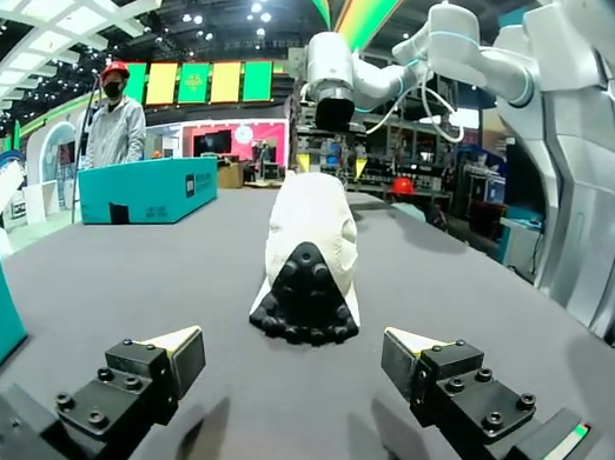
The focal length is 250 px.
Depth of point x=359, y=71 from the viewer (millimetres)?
482
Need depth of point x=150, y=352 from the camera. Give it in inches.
2.4
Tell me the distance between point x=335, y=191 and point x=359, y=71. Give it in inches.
18.6
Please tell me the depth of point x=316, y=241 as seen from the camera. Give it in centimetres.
16.2
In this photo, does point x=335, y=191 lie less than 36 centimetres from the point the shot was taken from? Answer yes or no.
yes
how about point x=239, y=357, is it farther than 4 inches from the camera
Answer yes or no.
yes
